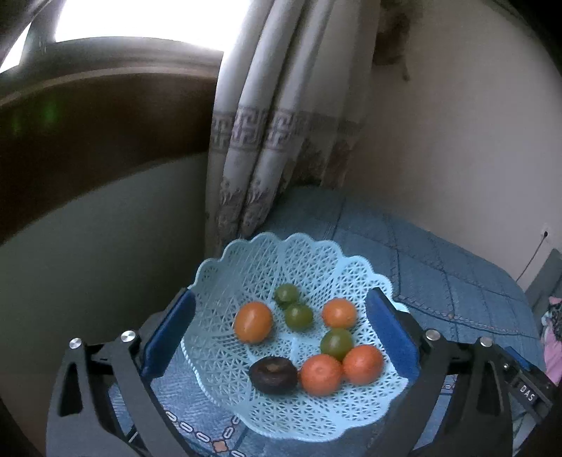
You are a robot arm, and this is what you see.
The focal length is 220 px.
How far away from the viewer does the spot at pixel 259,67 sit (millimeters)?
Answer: The spot at pixel 259,67 sits about 176 mm away.
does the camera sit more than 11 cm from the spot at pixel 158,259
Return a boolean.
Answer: true
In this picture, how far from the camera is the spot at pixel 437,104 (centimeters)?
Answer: 73.7 cm.
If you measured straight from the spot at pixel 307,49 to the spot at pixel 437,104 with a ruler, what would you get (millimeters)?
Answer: approx 1055 mm
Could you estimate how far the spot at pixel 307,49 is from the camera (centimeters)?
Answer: The spot at pixel 307,49 sits about 17.4 cm away.
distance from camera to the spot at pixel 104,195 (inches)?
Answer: 6.6 in from the camera.
